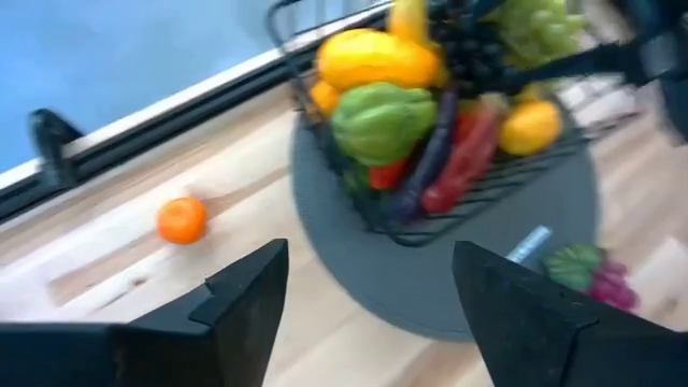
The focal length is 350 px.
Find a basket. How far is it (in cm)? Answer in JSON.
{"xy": [431, 108], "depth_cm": 31.0}
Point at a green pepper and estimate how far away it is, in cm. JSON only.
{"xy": [378, 122], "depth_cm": 25.7}
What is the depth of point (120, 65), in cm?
126.2
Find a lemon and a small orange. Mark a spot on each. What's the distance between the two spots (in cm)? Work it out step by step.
Lemon: at (529, 125), depth ~ 33.8 cm
Small orange: at (181, 219), depth ~ 31.0 cm
Difference in the image plane ~ 33.9 cm
Depth difference = 33.8 - 31.0 = 2.8 cm
Straight-line distance = sqrt(difference in the image plane**2 + depth difference**2) = sqrt(33.9**2 + 2.8**2) = 34.0 cm
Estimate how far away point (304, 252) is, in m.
0.35
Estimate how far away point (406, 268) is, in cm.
36.0
